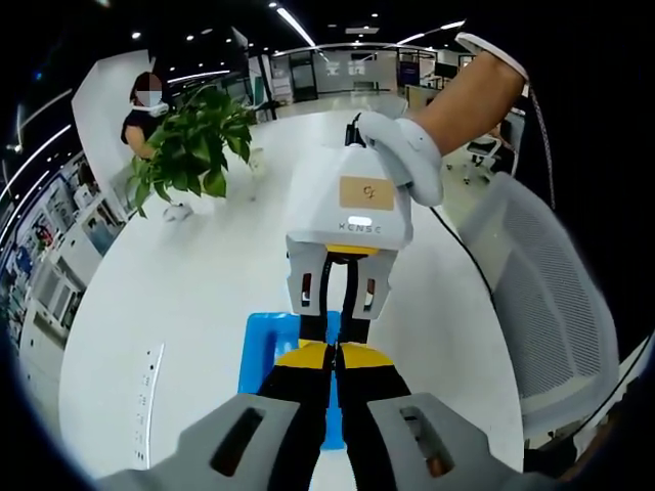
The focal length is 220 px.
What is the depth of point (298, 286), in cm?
16.4
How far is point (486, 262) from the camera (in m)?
0.347
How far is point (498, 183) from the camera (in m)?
0.299
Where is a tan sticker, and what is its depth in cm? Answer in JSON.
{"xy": [366, 193], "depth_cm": 9.6}
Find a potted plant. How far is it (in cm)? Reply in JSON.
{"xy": [187, 163], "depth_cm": 38.6}
